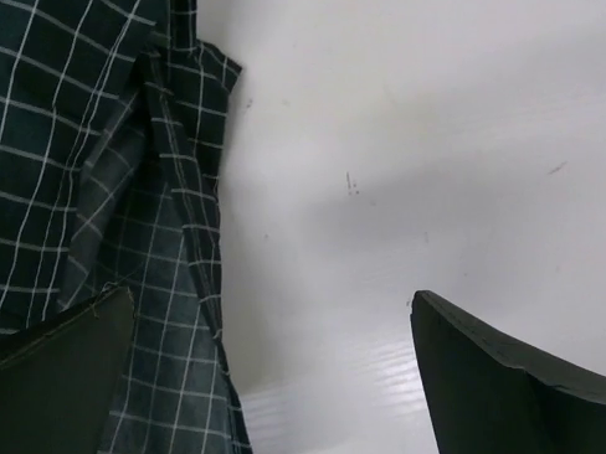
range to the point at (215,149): 261 millimetres.
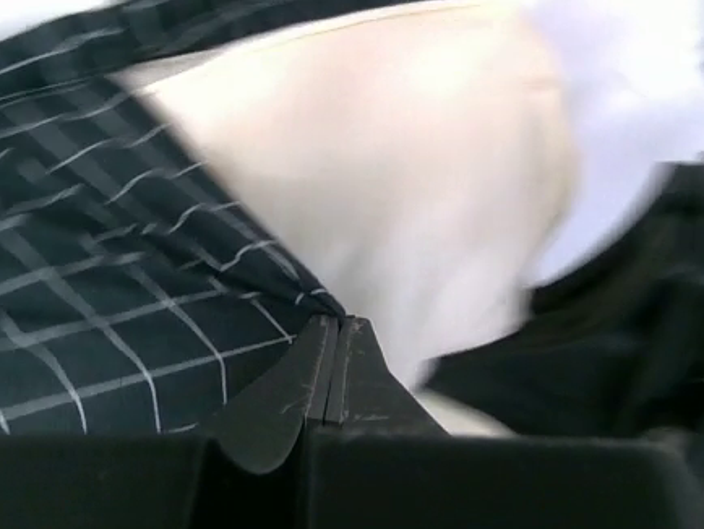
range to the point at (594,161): 349 millimetres.
